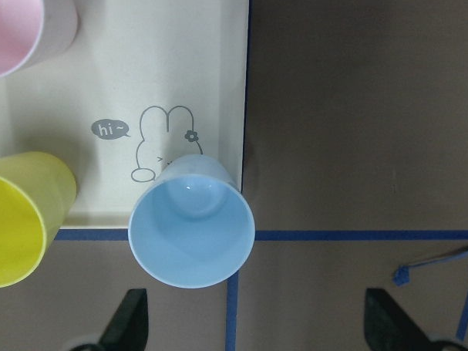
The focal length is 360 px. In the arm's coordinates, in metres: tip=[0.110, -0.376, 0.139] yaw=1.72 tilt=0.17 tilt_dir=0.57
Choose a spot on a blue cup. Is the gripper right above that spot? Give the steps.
Blue cup: pixel (192, 224)
Spot straight below the gripper: (244, 232)
Gap right in the picture ~ -0.036 m
Gap up in the picture ~ -0.021 m, ignoring height (the point only appears above the landing spot because of the viewpoint)
Picture right, in the arm's axes = (cos(yaw), sin(yaw)) = (cos(1.72), sin(1.72)) = (-0.149, 0.989)
Picture up, in the arm's axes = (-sin(yaw), cos(yaw)) = (-0.989, -0.149)
Move = gap right * picture right + gap up * picture up = -0.036 * (-0.149, 0.989) + (-0.021) * (-0.989, -0.149) = (0.026, -0.032) m
Target = tip + move = (0.110, -0.376) + (0.026, -0.032) = (0.136, -0.408) m
Distance to move = sqrt(0.026**2 + (-0.032)**2) = 0.041 m
Lined up (within 0.02 m)? 0.041 >= 0.02, so no
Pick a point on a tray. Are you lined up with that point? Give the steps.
Tray: pixel (176, 72)
Spot straight below the gripper: (244, 232)
Gap right in the picture ~ -0.041 m
Gap up in the picture ~ 0.097 m
Picture right, in the arm's axes = (cos(yaw), sin(yaw)) = (cos(1.72), sin(1.72)) = (-0.149, 0.989)
Picture up, in the arm's axes = (-sin(yaw), cos(yaw)) = (-0.989, -0.149)
Move = gap right * picture right + gap up * picture up = -0.041 * (-0.149, 0.989) + 0.097 * (-0.989, -0.149) = (-0.090, -0.055) m
Target = tip + move = (0.110, -0.376) + (-0.090, -0.055) = (0.020, -0.431) m
Distance to move = sqrt((-0.090)**2 + (-0.055)**2) = 0.105 m
Lined up (within 0.02 m)? 0.105 >= 0.02, so no
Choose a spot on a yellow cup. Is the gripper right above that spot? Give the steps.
Yellow cup: pixel (18, 221)
Spot straight below the gripper: (244, 232)
Gap right in the picture ~ -0.163 m
Gap up in the picture ~ -0.005 m, ignoring height (the point only appears above the landing spot because of the viewpoint)
Picture right, in the arm's axes = (cos(yaw), sin(yaw)) = (cos(1.72), sin(1.72)) = (-0.149, 0.989)
Picture up, in the arm's axes = (-sin(yaw), cos(yaw)) = (-0.989, -0.149)
Move = gap right * picture right + gap up * picture up = -0.163 * (-0.149, 0.989) + (-0.005) * (-0.989, -0.149) = (0.029, -0.160) m
Target = tip + move = (0.110, -0.376) + (0.029, -0.160) = (0.139, -0.536) m
Distance to move = sqrt(0.029**2 + (-0.160)**2) = 0.163 m
Lined up (within 0.02 m)? 0.163 >= 0.02, so no
